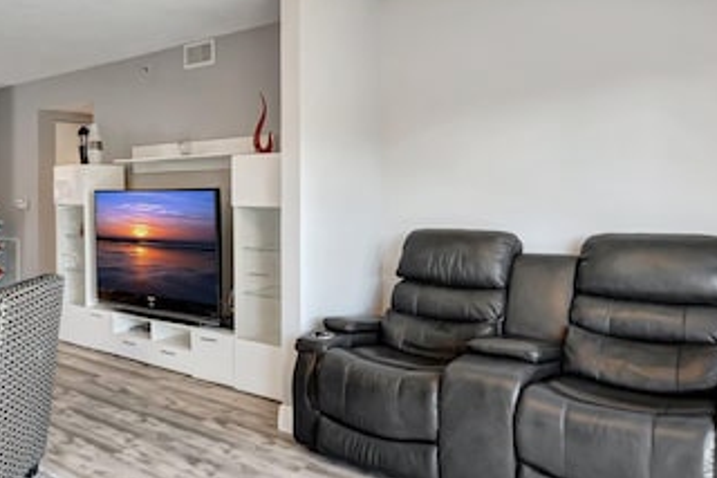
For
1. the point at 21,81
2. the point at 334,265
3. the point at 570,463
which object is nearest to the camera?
the point at 570,463

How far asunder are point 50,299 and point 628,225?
110 inches

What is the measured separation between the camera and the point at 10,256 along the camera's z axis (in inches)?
276

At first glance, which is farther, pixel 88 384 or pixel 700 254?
pixel 88 384

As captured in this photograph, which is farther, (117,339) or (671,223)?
(117,339)

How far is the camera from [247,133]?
486 cm

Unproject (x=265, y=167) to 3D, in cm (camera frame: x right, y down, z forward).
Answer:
(-62, -47, 413)

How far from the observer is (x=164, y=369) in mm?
4844

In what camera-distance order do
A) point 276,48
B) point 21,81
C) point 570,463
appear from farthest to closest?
point 21,81, point 276,48, point 570,463

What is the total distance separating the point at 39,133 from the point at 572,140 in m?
5.62

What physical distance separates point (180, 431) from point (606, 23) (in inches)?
123

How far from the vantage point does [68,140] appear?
7268mm

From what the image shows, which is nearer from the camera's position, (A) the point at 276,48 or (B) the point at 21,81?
(A) the point at 276,48

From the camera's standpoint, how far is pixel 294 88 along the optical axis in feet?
11.7

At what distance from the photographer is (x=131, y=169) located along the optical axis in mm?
5639

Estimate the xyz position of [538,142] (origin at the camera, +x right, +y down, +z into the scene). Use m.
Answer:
(0.96, -0.53, 3.66)

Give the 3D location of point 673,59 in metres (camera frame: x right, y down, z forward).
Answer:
(1.48, -0.87, 3.30)

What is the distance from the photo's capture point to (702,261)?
2938mm

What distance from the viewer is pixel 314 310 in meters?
3.71

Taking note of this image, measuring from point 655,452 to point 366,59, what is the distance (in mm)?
2684

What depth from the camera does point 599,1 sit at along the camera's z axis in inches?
136

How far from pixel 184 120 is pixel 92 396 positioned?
235 cm

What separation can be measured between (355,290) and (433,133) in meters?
1.07
